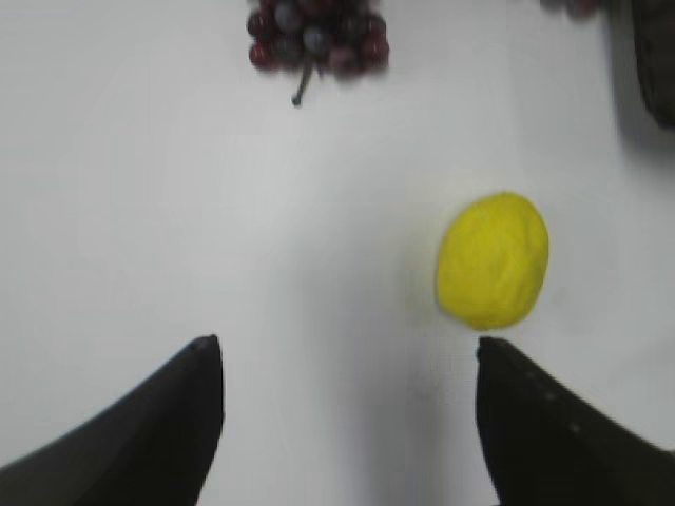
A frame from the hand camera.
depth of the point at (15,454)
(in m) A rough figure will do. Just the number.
0.34

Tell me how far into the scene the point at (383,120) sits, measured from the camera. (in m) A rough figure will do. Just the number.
0.33

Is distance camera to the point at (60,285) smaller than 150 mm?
no

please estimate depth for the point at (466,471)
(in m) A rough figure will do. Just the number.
0.35

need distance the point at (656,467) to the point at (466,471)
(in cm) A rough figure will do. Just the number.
31

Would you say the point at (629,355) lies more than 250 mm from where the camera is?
yes

